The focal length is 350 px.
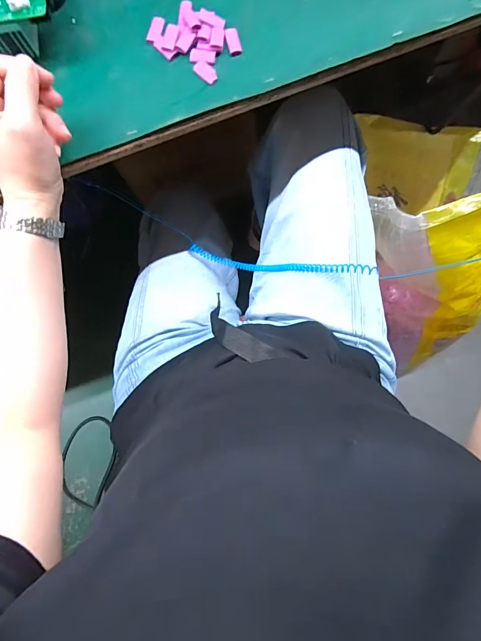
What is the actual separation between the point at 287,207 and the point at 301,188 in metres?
0.031

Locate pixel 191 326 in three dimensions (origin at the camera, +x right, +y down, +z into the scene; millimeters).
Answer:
(-68, 8, 491)

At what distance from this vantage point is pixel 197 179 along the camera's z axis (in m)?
0.898

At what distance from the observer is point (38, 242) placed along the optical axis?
0.304 meters

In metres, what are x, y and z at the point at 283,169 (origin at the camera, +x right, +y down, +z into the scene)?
(0.061, -0.210, 0.487)

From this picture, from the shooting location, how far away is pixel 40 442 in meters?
0.296

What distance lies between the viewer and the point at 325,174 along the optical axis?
18.01 inches

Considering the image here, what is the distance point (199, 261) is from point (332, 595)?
1.571 feet

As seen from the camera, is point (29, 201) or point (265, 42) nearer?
point (29, 201)

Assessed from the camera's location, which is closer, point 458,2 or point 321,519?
point 321,519

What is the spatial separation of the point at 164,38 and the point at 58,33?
0.353 feet

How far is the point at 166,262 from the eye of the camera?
0.552 m

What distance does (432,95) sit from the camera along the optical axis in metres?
1.096

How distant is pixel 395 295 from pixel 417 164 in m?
0.263

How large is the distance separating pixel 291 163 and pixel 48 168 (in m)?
0.306

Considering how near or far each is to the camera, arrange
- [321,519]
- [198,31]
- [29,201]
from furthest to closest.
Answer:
[198,31] > [29,201] > [321,519]

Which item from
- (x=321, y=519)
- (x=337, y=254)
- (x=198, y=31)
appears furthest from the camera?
(x=337, y=254)

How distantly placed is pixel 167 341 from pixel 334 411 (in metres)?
0.300

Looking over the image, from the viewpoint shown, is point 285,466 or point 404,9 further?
point 404,9

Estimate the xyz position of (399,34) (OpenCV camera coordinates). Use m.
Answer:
(0.154, -0.278, 0.339)

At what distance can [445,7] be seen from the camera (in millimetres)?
341

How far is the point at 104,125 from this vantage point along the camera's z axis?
0.338 meters

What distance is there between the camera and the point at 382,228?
0.555 metres
